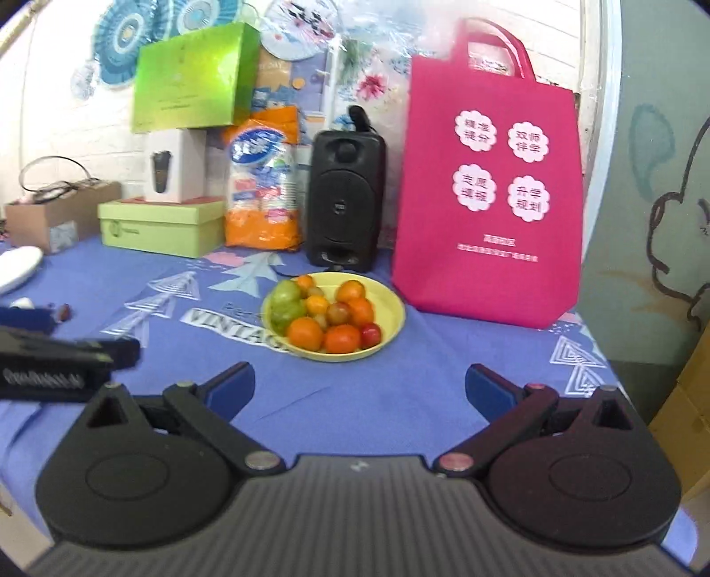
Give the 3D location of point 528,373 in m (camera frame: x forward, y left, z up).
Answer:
(0.365, -0.214, -0.112)

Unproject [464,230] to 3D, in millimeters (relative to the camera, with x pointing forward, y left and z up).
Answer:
(454, -154, 78)

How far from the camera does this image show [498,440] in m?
0.06

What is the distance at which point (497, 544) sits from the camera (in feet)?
0.11

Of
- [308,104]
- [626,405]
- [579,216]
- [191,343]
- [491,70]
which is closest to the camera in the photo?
[626,405]

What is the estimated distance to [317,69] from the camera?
0.54 metres

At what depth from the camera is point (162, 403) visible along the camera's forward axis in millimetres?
73

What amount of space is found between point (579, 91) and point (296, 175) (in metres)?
0.61

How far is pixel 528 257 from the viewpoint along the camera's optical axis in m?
0.45

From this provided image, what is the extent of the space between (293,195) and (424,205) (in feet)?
0.88

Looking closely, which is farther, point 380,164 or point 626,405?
point 380,164

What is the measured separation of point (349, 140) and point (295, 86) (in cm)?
20.7

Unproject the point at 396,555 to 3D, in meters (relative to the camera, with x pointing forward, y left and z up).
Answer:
(0.035, -0.006, -0.038)

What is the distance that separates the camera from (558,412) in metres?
0.07

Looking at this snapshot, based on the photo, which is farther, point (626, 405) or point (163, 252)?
point (163, 252)

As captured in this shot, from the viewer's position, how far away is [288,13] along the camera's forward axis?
19.00 inches

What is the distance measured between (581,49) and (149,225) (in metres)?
0.95

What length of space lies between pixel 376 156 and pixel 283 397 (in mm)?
374

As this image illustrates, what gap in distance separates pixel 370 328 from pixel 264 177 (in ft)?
1.19

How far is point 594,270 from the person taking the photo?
61.1 cm

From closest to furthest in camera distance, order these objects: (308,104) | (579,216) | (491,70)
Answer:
(579,216) → (491,70) → (308,104)

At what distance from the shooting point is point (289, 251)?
61.3 centimetres
